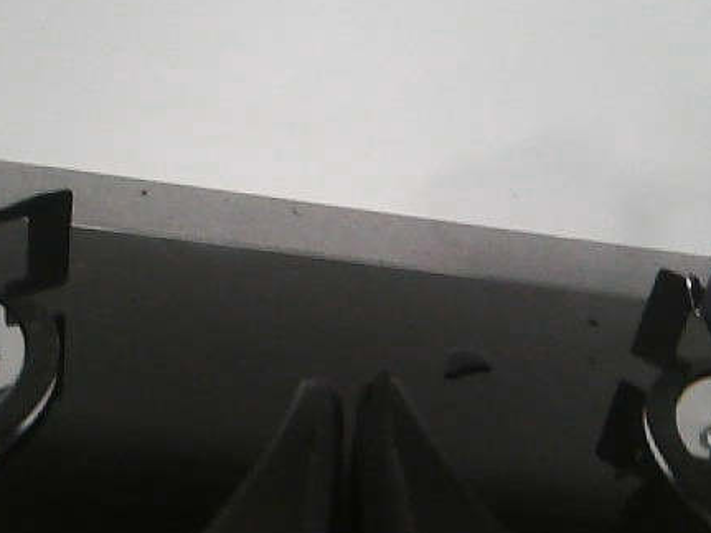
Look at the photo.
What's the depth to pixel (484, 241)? about 55.1 centimetres
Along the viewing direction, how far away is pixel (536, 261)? about 53.7 centimetres
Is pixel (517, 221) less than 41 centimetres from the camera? no
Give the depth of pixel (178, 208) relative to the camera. about 51.5 centimetres
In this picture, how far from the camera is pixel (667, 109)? about 55.3 centimetres
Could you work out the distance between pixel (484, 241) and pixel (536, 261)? about 3.8 centimetres
